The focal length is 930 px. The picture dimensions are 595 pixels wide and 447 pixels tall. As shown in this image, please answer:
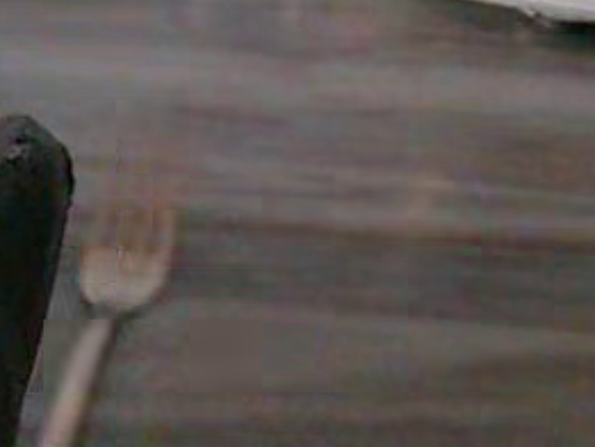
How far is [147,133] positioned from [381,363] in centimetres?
13.0

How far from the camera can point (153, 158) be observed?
0.31 metres

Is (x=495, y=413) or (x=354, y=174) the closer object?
(x=495, y=413)

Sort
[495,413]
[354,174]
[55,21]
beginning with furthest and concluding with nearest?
[55,21] → [354,174] → [495,413]

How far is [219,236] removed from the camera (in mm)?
277

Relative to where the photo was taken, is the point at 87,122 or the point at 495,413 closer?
the point at 495,413

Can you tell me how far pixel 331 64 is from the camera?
1.287 ft

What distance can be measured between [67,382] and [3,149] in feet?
0.47

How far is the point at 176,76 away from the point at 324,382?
0.568 feet

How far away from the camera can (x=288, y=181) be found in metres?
0.31

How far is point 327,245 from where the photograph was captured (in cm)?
28.0

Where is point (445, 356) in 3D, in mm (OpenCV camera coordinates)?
(38, 34, 245)

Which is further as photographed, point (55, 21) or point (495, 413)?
point (55, 21)

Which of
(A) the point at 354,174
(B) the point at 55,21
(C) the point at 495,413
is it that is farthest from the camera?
(B) the point at 55,21

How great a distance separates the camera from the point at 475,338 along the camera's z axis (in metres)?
0.25

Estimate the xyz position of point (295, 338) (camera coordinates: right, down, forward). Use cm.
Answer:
(-0.1, 2.9, 24.4)

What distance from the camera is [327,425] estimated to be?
0.22m

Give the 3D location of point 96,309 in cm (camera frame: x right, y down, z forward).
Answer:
(-5.3, 2.2, 24.2)

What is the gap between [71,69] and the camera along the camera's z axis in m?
0.36

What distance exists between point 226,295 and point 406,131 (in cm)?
12.5

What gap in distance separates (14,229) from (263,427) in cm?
14.3

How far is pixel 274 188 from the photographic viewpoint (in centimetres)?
30.3

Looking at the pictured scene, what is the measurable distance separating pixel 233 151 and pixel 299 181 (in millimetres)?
27
